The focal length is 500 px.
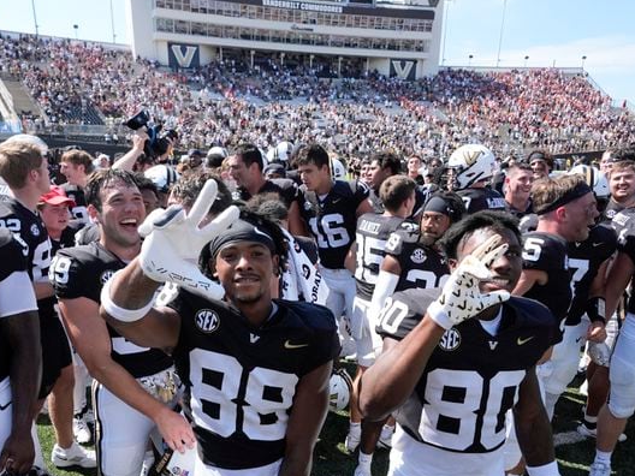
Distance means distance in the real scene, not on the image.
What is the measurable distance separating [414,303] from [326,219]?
11.3 feet

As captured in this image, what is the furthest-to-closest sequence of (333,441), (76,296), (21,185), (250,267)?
(333,441)
(21,185)
(76,296)
(250,267)

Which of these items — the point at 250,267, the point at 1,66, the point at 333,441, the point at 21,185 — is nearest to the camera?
the point at 250,267

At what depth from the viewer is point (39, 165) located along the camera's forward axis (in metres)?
3.92

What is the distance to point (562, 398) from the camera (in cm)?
589

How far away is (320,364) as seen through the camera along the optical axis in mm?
2145

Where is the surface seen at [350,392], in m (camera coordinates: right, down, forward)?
(0.30, 1.42, 4.57)

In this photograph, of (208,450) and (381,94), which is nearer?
(208,450)

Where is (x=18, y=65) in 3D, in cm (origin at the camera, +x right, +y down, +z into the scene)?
(-2392, -1378, 3904)

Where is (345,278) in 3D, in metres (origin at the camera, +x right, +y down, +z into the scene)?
(0.31, 0.46, 5.71)

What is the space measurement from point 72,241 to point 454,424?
4.27 m

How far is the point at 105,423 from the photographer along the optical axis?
2.78m

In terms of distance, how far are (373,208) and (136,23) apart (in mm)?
50969

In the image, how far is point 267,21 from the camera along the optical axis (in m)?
53.4

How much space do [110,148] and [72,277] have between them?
72.4 feet

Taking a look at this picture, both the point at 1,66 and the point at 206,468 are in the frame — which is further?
the point at 1,66

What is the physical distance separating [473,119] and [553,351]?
151ft

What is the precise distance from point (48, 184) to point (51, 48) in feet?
156

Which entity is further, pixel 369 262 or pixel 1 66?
pixel 1 66

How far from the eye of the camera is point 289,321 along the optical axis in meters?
2.10

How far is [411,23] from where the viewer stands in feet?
190

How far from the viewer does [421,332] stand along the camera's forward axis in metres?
1.96

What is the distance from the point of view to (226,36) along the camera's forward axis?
172 feet
